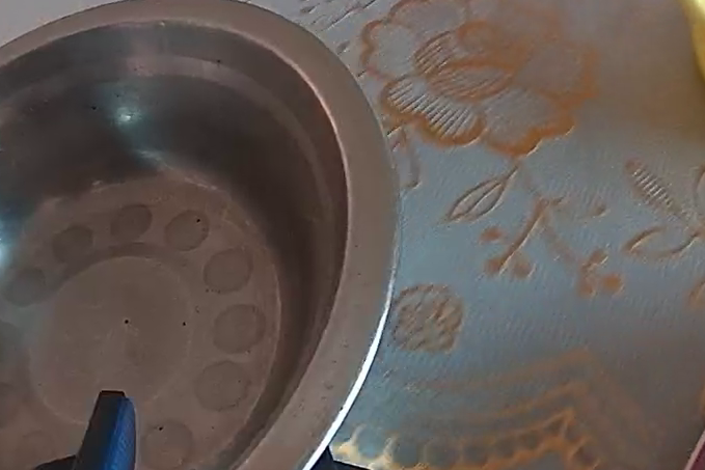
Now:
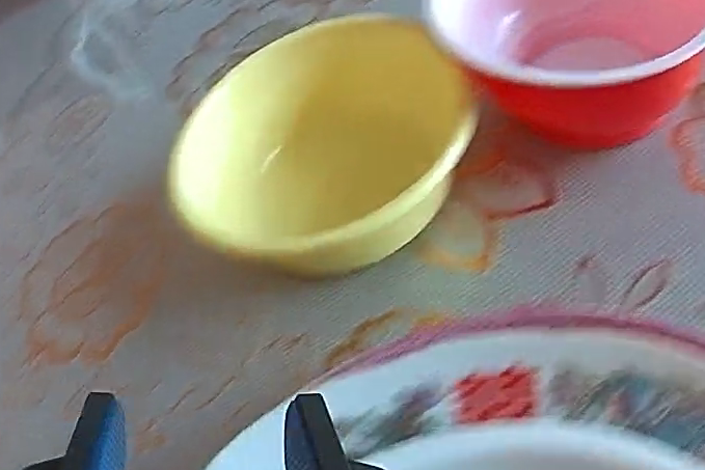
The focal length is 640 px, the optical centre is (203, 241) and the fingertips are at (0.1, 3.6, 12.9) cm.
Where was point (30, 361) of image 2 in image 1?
[389, 129]
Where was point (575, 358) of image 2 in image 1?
out of view
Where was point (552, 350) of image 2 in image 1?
out of view
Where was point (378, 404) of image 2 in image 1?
out of view
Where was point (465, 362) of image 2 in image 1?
out of view
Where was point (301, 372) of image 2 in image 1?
out of view
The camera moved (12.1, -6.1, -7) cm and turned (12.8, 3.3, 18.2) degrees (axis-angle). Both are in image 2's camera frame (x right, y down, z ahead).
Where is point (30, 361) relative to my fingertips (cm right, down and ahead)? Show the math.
In image 1: (389, 129)
Lens distortion: small
Without the rotation = (389, 129) rotated by (-12.8, -3.3, -18.2) degrees = (326, 227)
Parallax in x = 326 − 30 = 296 px
Pixels from centre = 326 − 203 = 123 px
Depth = (focal length × move right − pixels from centre × move ahead) ÷ parallax = (640 × 12.1 − 123 × (-7)) ÷ 296 = (7744 − (-861)) ÷ 296 = 8605 ÷ 296 = 29.1 cm
Right of the camera ≈ -8.2 cm
Down from the camera ≈ 5.7 cm
From the fingertips = (right, down, depth) − fingertips = (-8.2, 5.7, 29.1) − (0.1, 3.6, 12.9) = (-8.3, 2.1, 16.2) cm
Between the fingers? no
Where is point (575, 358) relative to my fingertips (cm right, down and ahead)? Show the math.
In image 1: out of view, so can't triangulate
Depth ≈ 12.7 cm
Right of the camera ≈ 8.5 cm
Down from the camera ≈ 2.7 cm
From the fingertips = (right, down, depth) − fingertips = (8.5, 2.7, 12.7) − (0.1, 3.6, 12.9) = (8.4, -0.9, -0.2) cm
Between the fingers? no
